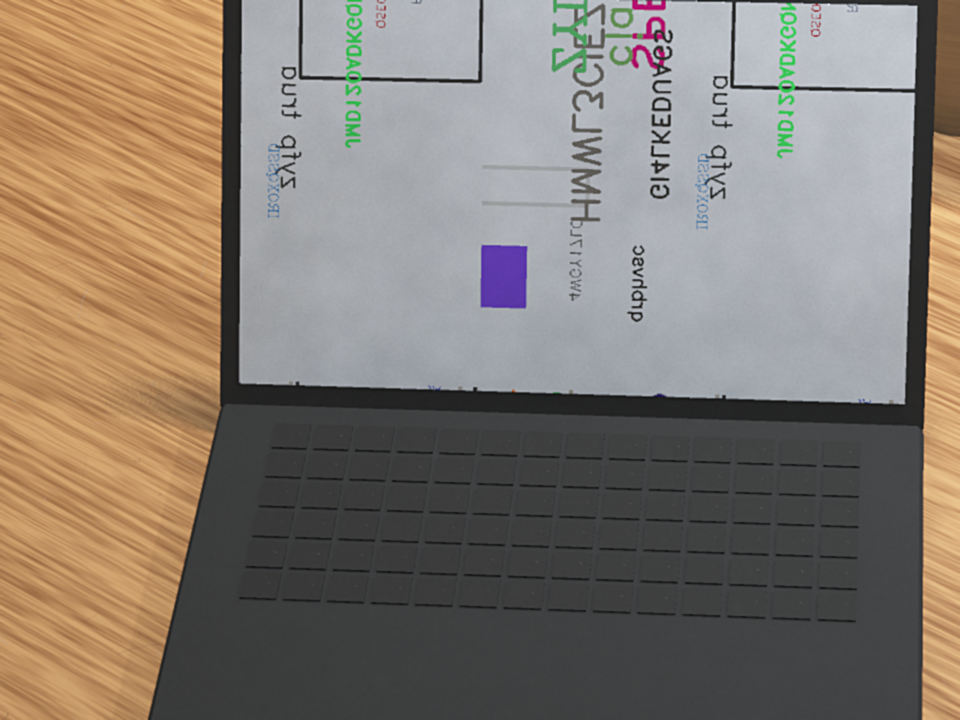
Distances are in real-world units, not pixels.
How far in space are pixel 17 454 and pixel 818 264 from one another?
37.4cm

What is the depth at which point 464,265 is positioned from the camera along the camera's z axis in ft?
5.090

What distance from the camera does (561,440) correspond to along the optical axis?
1541 millimetres

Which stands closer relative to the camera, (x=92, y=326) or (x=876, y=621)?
(x=876, y=621)

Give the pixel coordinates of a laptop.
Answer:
(566,364)

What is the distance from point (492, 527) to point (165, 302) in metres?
0.236

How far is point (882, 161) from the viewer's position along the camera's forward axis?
5.004 ft

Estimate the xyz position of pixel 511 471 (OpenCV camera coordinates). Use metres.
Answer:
(0.014, 0.049, 1.528)

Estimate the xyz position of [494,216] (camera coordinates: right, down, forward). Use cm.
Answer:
(0.7, -6.4, 154.7)

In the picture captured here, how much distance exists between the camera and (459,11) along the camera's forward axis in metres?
1.537

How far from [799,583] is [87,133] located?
48.7cm

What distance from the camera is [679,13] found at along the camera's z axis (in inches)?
60.11

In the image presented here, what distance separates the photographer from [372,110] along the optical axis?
5.076 feet

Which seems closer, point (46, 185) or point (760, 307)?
point (760, 307)

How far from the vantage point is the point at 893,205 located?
1.527 meters

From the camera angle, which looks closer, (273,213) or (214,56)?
(273,213)

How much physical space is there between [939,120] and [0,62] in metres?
0.489

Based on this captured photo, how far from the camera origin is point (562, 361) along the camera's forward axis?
1.552 m
